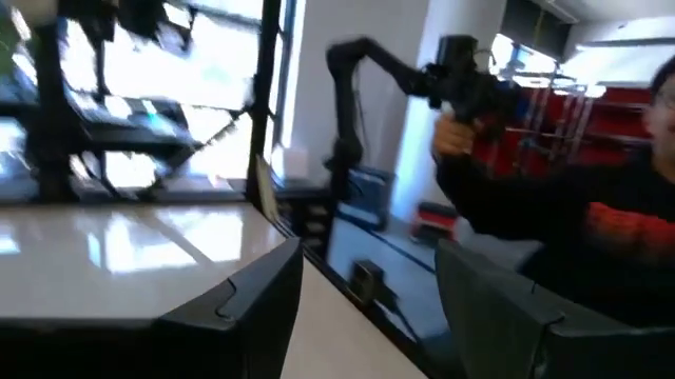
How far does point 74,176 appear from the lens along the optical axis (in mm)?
607

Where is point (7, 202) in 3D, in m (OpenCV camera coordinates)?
(-0.541, 0.016, 0.551)

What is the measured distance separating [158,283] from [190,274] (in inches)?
1.62

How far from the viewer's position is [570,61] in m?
3.295

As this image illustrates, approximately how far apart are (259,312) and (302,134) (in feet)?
9.355

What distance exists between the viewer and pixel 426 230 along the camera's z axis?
2825mm

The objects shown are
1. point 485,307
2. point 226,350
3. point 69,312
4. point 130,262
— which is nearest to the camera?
point 226,350

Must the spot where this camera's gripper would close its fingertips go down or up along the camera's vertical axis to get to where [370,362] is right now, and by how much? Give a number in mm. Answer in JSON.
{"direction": "down", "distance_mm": 157}

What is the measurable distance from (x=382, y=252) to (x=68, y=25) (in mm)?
2183

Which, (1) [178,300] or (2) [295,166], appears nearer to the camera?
(1) [178,300]

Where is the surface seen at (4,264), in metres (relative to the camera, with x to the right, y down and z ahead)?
(-0.396, 0.085, 0.399)

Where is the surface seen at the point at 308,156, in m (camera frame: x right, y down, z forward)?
(-0.275, -0.309, 2.911)

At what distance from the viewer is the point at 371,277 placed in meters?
0.432

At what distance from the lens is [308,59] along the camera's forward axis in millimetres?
2660

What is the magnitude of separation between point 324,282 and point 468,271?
422 millimetres

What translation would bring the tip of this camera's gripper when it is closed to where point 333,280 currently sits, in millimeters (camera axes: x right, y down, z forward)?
(-20, 110, 390)

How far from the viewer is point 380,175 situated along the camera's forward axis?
2812mm

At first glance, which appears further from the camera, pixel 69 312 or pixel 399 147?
pixel 399 147

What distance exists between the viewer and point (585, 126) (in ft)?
10.534

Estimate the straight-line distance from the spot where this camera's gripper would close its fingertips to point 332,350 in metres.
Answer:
0.293

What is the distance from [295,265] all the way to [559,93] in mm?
3934

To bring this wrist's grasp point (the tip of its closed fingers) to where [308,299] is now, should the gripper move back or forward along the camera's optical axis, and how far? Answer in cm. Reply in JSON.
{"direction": "forward", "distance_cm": 33.2}

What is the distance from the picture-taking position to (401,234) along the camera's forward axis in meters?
2.933

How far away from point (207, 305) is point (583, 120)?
13.037 ft

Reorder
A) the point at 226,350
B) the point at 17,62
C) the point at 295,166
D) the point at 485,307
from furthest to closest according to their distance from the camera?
the point at 295,166
the point at 17,62
the point at 485,307
the point at 226,350

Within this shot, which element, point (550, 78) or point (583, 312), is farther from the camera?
point (550, 78)

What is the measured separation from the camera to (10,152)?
1.828 ft
